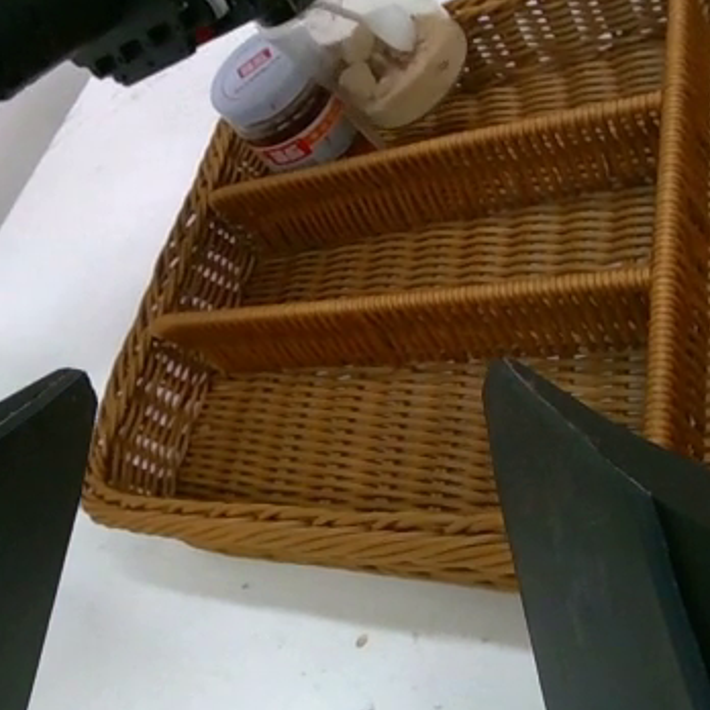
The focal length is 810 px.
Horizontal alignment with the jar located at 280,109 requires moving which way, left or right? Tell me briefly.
Should be left.
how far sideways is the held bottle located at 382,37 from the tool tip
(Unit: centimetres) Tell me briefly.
About 3.7 cm right, I think.
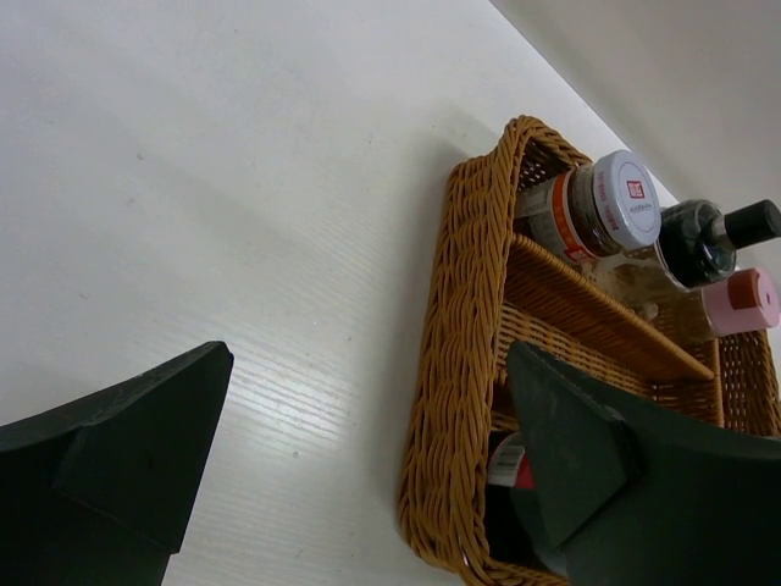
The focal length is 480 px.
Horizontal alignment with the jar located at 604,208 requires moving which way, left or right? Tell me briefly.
Should be right.
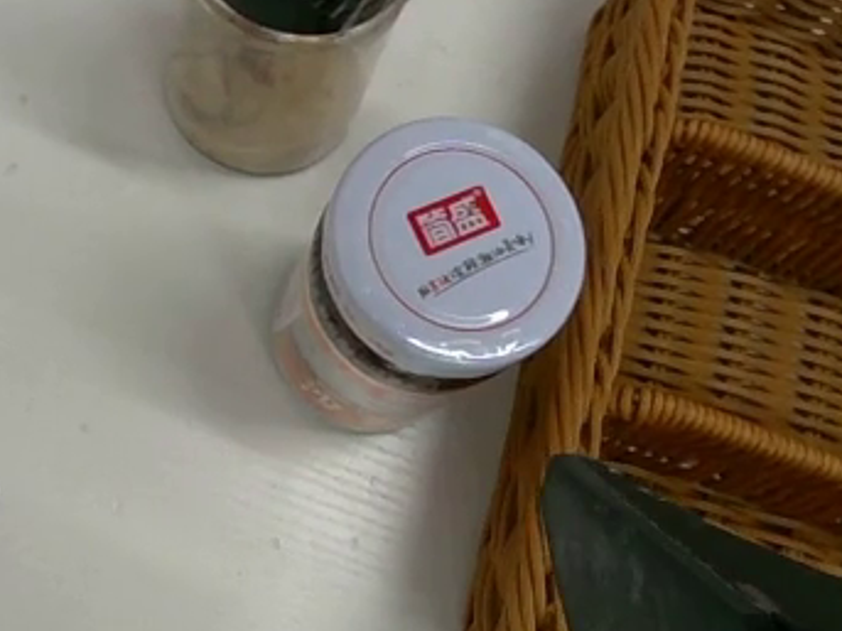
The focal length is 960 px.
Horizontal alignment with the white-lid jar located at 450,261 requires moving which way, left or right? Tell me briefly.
Should be right.
